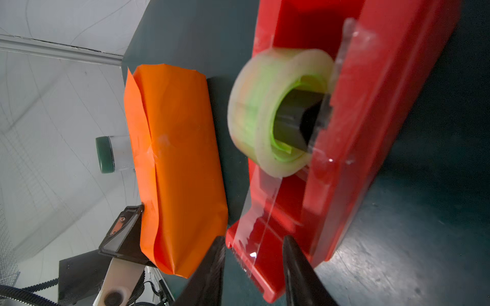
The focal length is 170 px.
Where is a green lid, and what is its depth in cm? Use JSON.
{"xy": [102, 141], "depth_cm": 39.9}
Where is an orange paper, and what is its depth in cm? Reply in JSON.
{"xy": [167, 105], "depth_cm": 18.9}
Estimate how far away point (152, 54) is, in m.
0.401
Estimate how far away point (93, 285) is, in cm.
25.4
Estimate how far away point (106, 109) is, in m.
0.657
